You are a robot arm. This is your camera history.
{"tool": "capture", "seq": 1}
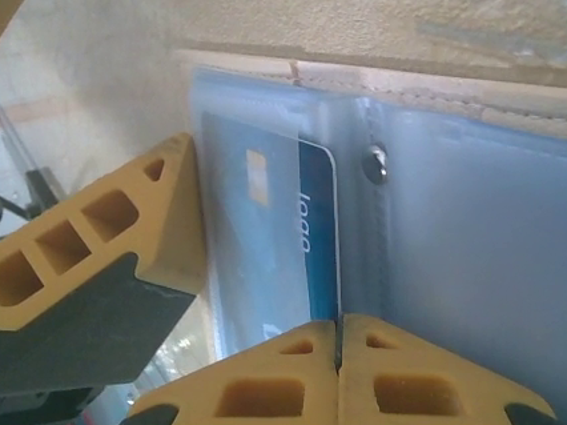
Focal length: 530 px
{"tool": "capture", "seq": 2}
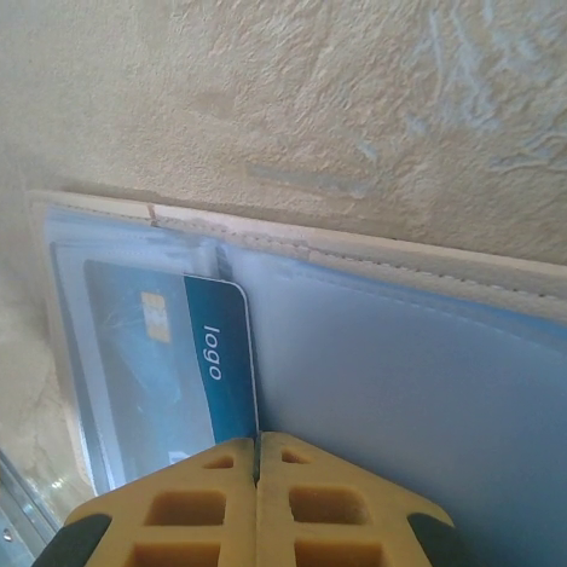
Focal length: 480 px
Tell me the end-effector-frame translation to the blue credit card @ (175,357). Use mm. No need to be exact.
19 mm to the left, then 9 mm up, then 21 mm forward
